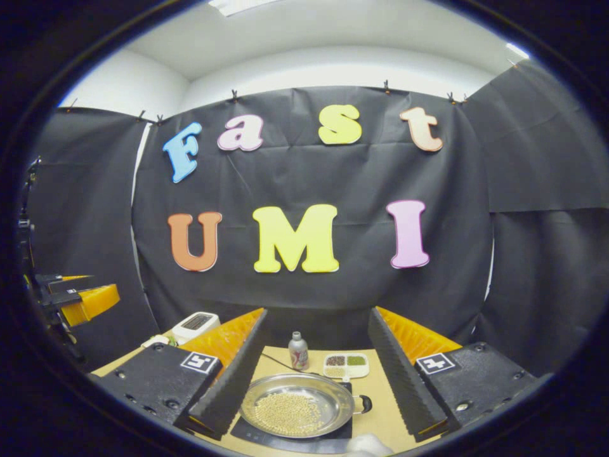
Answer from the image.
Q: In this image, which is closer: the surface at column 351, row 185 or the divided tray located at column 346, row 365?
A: the divided tray located at column 346, row 365
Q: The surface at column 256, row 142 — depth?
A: about 909 millimeters
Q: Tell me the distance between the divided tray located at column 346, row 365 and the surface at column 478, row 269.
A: about 747 millimeters
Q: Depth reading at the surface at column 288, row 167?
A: about 877 millimeters
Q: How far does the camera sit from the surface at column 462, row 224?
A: about 700 millimeters
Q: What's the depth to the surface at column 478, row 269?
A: about 665 millimeters
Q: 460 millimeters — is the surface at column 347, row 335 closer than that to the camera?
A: nope
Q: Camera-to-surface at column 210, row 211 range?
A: about 896 millimeters
